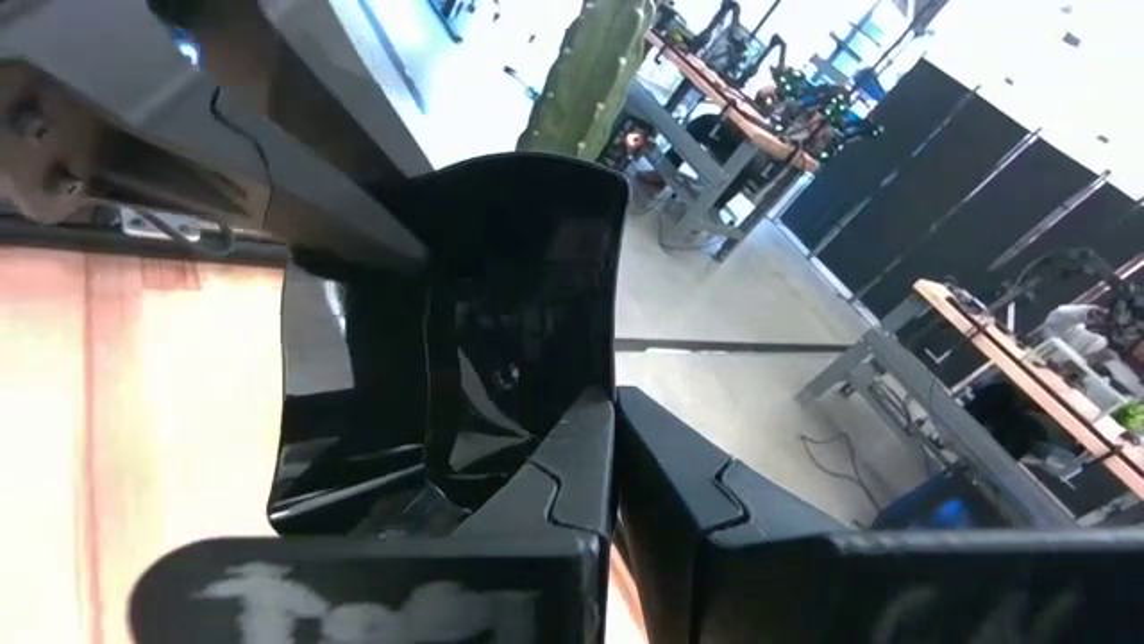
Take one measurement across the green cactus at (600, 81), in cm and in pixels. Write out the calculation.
True size ≈ 5.4 cm
Edge pixels: (556, 62), (625, 92)
Size in the image = √((625 - 556)² + (92 - 62)²) = 75 px
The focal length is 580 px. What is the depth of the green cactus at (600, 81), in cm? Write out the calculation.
Distance from the camera = focal length × true size / size in the image = 580 × 5.4 / 75 = 41.8 cm
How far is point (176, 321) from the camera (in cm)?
42.1
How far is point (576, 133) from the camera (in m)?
0.43
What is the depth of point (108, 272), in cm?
41.7
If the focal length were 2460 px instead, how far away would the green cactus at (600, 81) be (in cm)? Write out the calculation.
Distance from the camera = focal length × true size / size in the image = 2460 × 5.4 / 75 = 177.1 cm
